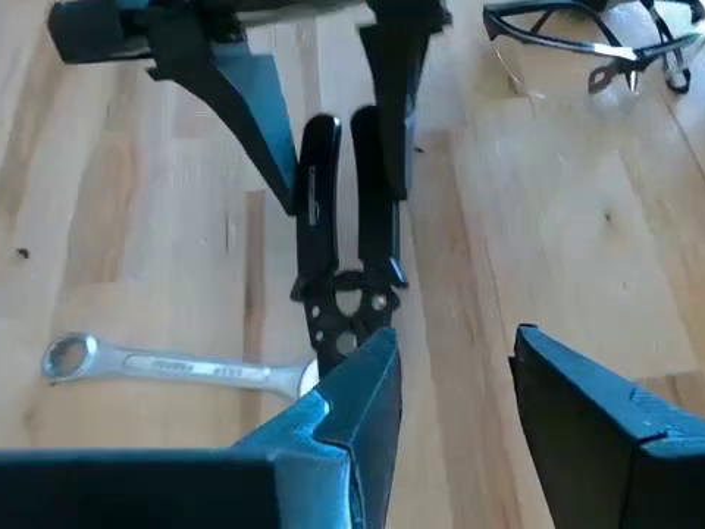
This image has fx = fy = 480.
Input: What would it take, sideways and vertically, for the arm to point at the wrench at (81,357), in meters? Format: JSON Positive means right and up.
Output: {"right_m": -0.166, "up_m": -0.061}
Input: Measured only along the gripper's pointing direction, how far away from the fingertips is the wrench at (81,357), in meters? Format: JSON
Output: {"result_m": 0.094}
